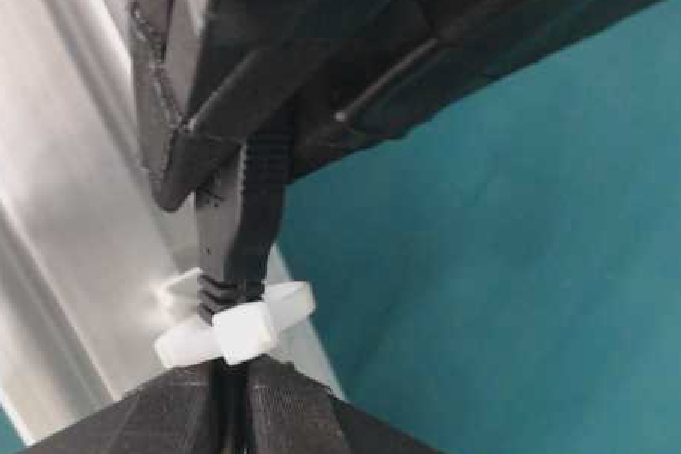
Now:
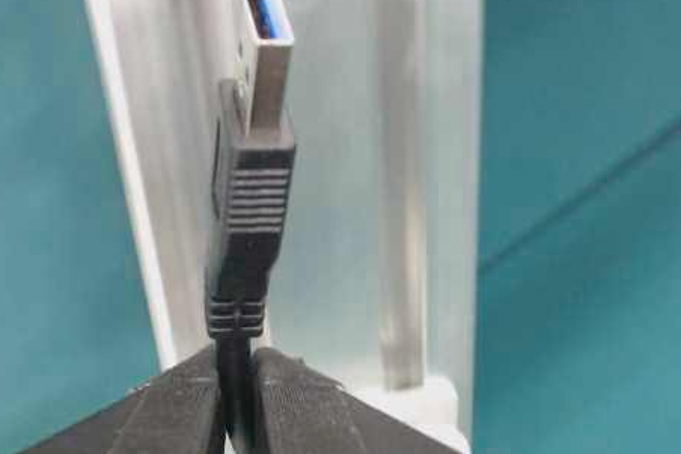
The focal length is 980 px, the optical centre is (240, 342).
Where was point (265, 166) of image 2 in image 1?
moved
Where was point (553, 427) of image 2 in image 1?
[405, 291]
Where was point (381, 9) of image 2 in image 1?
out of view
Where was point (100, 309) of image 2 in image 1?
out of view
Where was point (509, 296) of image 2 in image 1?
hidden
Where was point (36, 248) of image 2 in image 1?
out of view
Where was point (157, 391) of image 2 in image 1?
on the gripper
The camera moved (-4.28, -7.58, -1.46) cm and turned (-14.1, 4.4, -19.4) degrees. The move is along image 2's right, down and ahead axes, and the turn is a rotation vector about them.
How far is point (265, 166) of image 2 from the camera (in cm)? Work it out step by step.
In image 1: it moved, so can't triangulate
Depth by eye ≈ 12.9 cm
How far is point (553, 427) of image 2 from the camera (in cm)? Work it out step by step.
In image 1: (405, 291)
Lens distortion: small
Corrected for the turn = (405, 291) rotated by (14.1, -4.4, 19.4) degrees = (383, 95)
Parallax in y = 95 - 427 = -332 px
Pixels from centre = 95 - 342 = -247 px
Depth = (focal length · move down - pixels from centre · move ahead) / parallax = (980 · (-7.58) - (-247) · (-1.46)) / (-332) = (-7428.4 - 360.62) / (-332) = -7789.02 / (-332) = 23.5 cm
